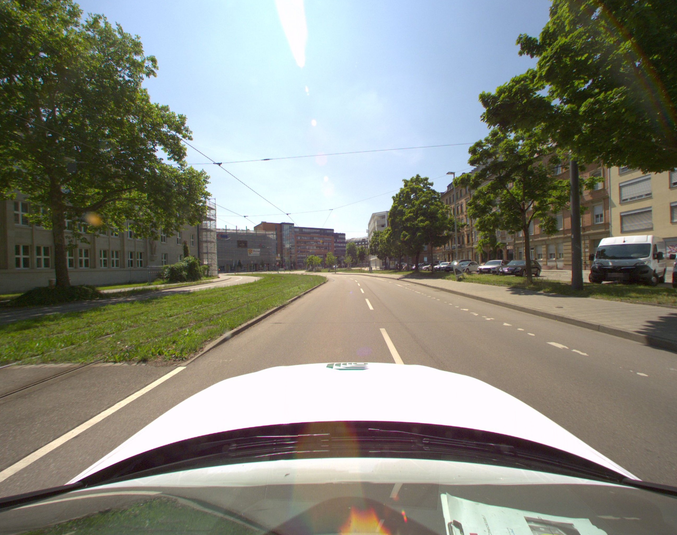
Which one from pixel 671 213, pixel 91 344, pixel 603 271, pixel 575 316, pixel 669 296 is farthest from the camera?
pixel 671 213

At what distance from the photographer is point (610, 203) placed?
2440 centimetres

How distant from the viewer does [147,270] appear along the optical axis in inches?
1311

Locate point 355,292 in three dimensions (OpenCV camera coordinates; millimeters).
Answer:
(1044, 1529, 15612)

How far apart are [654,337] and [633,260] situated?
10256 millimetres

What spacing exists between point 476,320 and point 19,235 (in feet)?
108

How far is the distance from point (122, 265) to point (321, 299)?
1182 inches

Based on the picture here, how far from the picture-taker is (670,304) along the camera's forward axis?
22.6 feet

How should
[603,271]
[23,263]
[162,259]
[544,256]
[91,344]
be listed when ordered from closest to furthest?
[91,344]
[603,271]
[23,263]
[544,256]
[162,259]

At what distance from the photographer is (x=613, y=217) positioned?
2414 cm

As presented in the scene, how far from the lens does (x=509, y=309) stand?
891 cm

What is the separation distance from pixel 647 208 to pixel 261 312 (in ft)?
107

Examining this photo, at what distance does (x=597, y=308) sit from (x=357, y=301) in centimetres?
797

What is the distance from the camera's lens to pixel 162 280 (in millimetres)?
30682

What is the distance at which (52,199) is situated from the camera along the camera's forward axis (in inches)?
687

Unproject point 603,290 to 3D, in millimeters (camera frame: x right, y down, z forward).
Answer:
(10865, 909, 10205)

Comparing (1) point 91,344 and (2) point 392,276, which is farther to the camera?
(2) point 392,276

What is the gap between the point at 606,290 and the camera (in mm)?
10288

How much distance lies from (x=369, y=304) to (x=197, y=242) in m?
42.8

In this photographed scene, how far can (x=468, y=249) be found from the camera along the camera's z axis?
53567mm

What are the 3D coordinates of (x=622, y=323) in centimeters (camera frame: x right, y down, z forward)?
(662, 128, 580)

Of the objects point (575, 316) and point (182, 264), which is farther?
point (182, 264)

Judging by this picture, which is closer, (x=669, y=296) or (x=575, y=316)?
(x=575, y=316)
